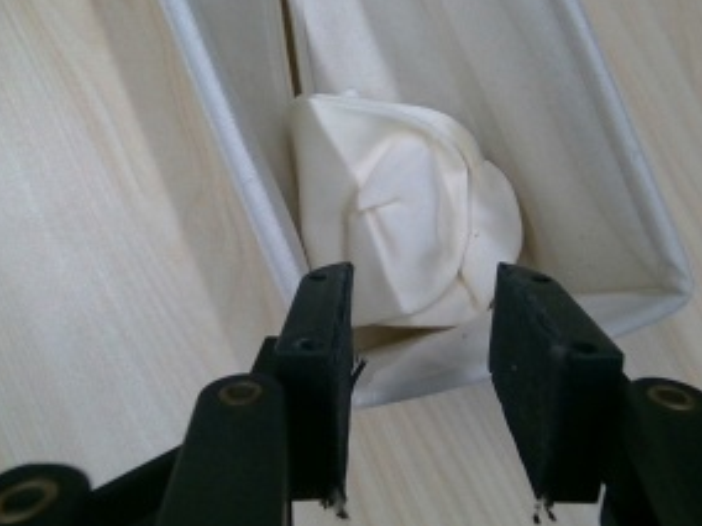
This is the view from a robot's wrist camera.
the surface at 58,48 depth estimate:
9 inches
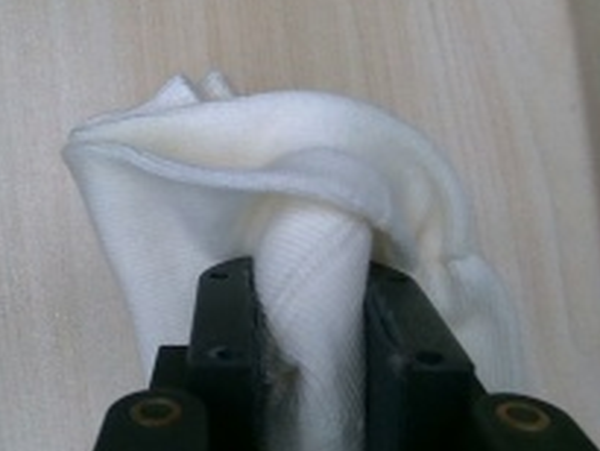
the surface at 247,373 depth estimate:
3 inches
